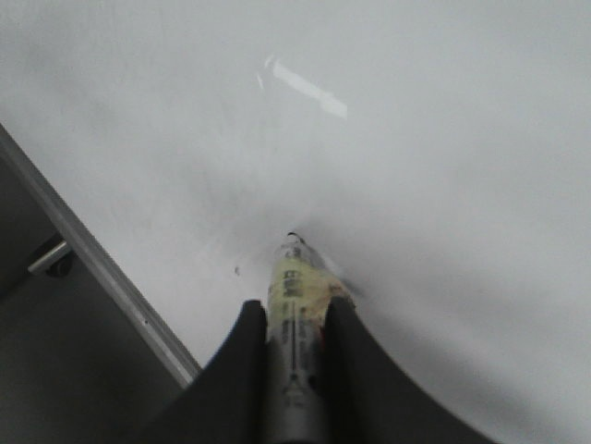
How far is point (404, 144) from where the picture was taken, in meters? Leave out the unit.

0.172

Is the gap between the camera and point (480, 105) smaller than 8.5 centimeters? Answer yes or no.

no

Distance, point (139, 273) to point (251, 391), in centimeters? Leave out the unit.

21.8

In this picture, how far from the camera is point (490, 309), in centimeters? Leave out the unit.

16.1

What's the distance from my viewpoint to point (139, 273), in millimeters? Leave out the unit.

276

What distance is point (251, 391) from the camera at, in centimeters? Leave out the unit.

7.6

